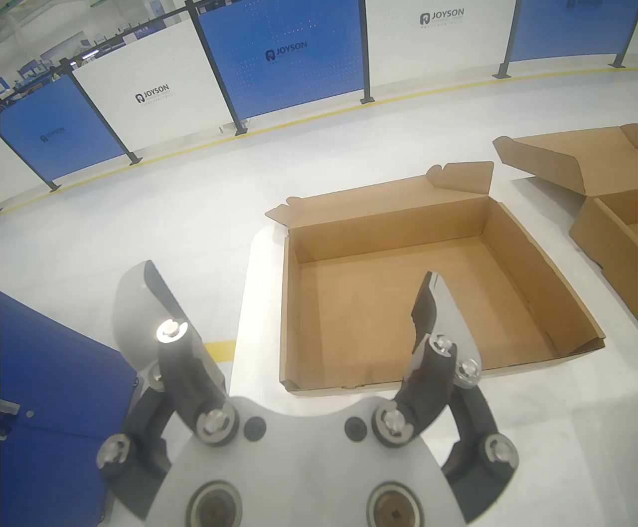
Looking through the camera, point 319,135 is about 2.42 m away.
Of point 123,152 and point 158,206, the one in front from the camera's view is point 158,206.
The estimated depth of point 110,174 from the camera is 3.09 m.
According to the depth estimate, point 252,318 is 0.37 m from the camera.
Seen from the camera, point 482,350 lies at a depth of 0.27 m.
